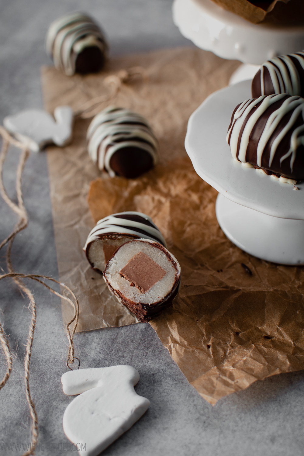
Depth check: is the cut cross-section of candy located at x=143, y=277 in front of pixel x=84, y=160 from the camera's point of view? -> Yep.
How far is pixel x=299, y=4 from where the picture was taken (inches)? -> Looks like 11.0 inches.
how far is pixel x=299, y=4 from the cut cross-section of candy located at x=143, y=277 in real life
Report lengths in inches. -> About 5.8 inches apart.
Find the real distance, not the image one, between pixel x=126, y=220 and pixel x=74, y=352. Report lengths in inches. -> Somewhere around 2.5 inches.
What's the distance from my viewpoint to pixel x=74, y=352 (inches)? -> Somewhere near 10.3 inches.
